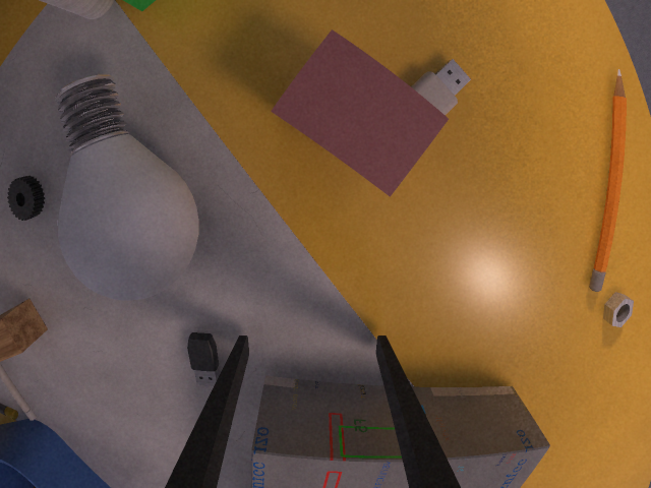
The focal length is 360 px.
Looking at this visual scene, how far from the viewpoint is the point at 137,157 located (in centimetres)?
11.2

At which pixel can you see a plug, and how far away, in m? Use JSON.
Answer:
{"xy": [203, 358], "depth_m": 0.171}

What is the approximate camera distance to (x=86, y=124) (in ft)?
0.342

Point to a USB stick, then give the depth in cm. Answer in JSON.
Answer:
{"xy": [442, 85], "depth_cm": 13.2}

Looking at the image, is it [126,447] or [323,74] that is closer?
[323,74]

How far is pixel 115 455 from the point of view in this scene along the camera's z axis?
212 millimetres

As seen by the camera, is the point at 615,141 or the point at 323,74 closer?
the point at 323,74

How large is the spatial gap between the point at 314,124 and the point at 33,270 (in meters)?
0.186

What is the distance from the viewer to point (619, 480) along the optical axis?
0.867ft

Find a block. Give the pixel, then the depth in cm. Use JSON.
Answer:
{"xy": [360, 112], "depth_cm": 10.3}

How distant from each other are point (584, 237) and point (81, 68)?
0.275 m

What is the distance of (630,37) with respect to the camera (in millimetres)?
917

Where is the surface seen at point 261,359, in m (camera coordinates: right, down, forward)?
(-0.033, 0.061, 0.181)

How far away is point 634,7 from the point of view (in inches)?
34.29

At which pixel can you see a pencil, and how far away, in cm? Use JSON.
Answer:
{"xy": [611, 185], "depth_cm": 15.0}

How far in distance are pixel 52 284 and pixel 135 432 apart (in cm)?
11.7

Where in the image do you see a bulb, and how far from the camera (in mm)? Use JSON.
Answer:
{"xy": [119, 200], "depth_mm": 102}

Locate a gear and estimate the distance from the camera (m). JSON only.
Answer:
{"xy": [31, 194], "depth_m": 0.140}

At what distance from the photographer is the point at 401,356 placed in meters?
0.183

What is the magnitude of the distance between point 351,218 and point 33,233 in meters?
0.176

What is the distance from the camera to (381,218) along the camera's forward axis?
159 mm

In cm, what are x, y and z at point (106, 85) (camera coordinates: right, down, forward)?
(-8.2, -6.0, 10.9)

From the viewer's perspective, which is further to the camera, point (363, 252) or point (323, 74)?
point (363, 252)
